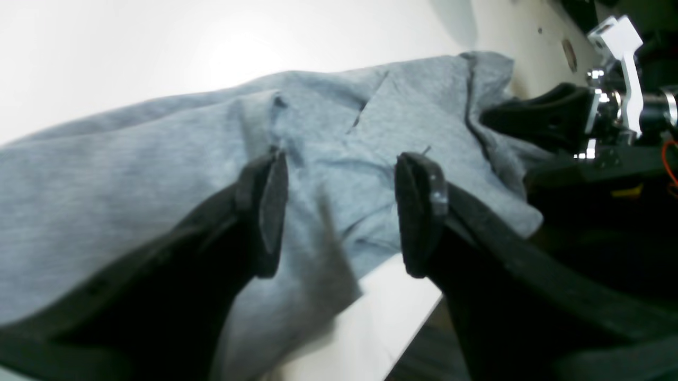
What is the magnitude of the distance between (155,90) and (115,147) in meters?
0.04

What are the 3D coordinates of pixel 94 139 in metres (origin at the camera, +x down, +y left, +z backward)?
(-0.029, 0.132, -0.150)

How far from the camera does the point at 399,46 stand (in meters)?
0.27

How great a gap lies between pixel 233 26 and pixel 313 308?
202 millimetres

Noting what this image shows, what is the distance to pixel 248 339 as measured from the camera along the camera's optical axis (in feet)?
0.54

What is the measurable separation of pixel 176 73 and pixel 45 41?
2.56 inches

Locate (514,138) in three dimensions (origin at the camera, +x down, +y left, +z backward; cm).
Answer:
(-6.2, -19.1, -32.3)

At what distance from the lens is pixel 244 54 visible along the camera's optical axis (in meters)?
0.20

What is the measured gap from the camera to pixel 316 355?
0.18 meters

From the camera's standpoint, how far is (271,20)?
21.7 centimetres

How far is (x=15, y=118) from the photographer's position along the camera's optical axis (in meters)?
0.14

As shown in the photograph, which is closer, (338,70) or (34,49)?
(34,49)

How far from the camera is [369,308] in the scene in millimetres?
206

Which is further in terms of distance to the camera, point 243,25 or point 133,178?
point 243,25

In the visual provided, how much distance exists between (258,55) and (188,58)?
4.6 cm

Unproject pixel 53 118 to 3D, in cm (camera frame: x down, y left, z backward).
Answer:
(-4.0, 15.4, -14.9)

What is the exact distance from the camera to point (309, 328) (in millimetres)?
181

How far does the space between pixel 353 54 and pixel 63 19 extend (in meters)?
0.19

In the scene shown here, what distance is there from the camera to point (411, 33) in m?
0.28

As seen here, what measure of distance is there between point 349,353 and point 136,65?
0.23m
